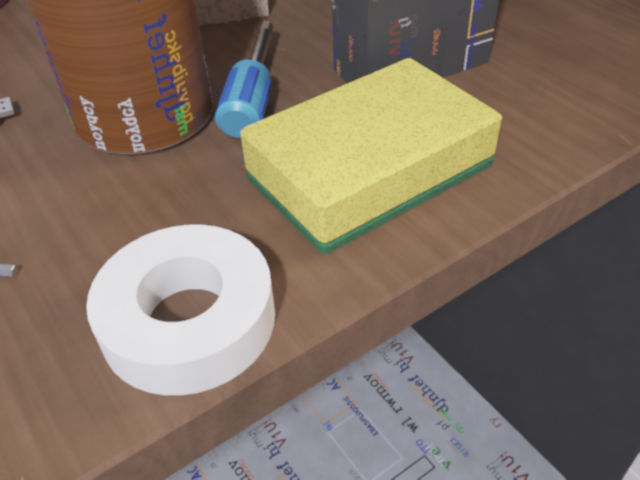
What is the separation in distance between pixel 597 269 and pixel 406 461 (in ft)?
1.517

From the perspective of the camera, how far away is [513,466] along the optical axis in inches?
40.77

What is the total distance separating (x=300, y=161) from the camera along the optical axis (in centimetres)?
27.9

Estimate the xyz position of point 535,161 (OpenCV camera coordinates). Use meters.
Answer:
(0.104, -0.038, 0.319)

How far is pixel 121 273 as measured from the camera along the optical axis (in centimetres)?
25.2

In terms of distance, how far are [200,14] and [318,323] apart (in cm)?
25.4

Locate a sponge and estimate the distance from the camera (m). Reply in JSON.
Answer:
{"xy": [368, 151], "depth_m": 0.282}

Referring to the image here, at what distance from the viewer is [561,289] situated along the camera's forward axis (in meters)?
0.833

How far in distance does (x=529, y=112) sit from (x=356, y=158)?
12.2 centimetres

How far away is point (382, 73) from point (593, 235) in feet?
1.678

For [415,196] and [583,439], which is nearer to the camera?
[415,196]

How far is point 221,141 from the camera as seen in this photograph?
34.0 centimetres

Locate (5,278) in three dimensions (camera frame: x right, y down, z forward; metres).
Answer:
(-0.132, 0.016, 0.278)

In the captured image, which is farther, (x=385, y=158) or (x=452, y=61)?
(x=452, y=61)

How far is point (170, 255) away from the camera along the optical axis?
0.258 metres

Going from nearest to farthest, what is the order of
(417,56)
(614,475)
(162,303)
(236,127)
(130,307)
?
1. (130,307)
2. (162,303)
3. (236,127)
4. (417,56)
5. (614,475)

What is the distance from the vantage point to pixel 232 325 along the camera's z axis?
0.232m

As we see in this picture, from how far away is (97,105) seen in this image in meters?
0.310
